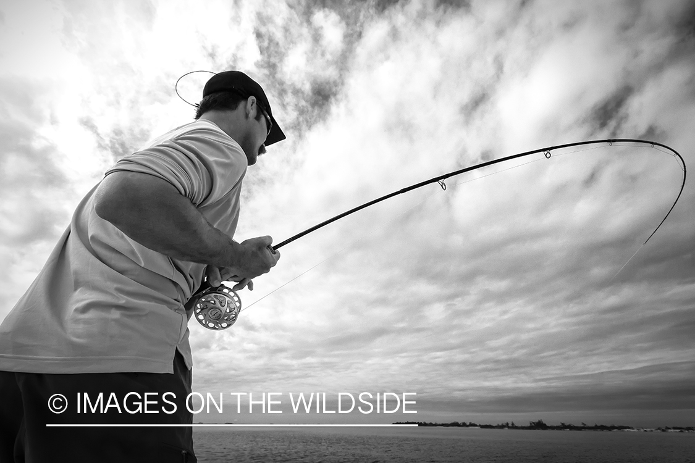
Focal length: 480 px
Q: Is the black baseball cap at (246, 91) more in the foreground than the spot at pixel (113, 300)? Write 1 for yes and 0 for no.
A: 0
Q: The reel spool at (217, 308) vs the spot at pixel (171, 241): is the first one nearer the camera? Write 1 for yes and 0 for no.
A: 0
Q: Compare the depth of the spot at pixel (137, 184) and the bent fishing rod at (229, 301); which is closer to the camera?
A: spot at pixel (137, 184)
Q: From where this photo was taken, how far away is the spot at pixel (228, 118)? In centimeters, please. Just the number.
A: 116.2
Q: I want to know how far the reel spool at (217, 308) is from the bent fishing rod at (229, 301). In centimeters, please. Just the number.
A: 3.8
